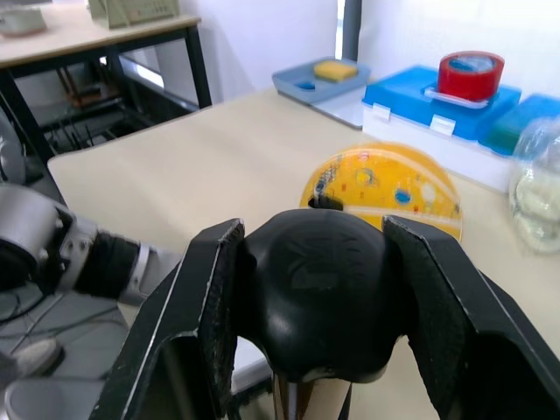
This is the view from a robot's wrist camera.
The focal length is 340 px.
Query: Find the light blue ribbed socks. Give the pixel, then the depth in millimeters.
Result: I can't see the light blue ribbed socks here.
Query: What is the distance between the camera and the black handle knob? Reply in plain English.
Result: About 73 millimetres.
